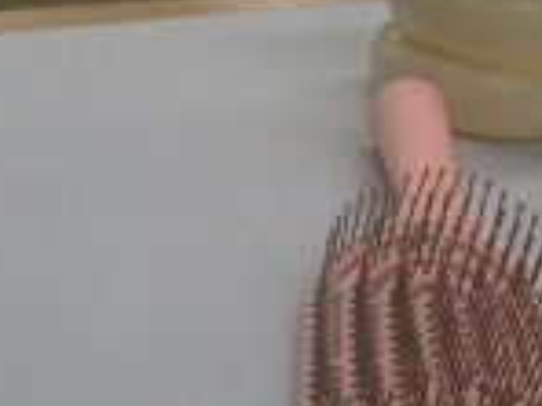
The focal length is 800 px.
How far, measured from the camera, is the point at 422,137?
308 mm

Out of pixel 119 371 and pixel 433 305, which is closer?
pixel 119 371

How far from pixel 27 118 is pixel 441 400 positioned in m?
0.213

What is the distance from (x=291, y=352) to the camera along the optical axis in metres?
0.226

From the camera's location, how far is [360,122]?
0.378 metres

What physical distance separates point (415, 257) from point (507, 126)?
14.4 cm

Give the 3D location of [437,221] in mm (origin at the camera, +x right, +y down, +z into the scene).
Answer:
(50, 6, 264)

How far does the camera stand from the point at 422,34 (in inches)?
14.40

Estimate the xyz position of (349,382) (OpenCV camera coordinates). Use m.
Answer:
(0.019, 0.045, 0.204)

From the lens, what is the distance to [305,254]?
0.272m

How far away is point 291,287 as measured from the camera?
0.832 ft

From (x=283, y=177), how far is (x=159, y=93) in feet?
0.297

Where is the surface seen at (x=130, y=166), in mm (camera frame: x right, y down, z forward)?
(-55, -14, 308)

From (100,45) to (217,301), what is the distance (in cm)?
22.7

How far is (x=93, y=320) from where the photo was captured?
0.729 feet

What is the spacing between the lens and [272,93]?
0.394 metres

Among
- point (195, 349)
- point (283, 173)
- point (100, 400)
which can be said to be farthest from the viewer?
point (283, 173)

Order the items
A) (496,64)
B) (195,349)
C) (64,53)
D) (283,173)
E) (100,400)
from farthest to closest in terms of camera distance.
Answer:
(64,53), (496,64), (283,173), (195,349), (100,400)

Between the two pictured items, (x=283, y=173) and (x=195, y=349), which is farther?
(x=283, y=173)

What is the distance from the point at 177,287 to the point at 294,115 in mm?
151

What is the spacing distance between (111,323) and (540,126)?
0.228 metres

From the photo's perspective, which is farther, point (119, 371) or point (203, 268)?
point (203, 268)

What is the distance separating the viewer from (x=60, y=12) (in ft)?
1.724
